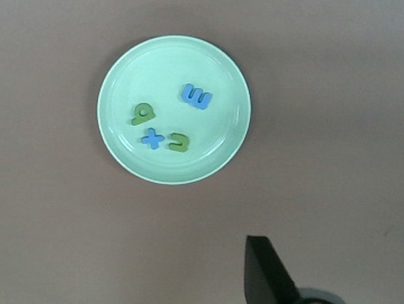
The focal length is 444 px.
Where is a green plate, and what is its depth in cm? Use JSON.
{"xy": [161, 62], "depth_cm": 58.6}
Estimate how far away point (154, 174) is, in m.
0.60
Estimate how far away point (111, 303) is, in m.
0.67
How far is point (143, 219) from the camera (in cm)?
63.7
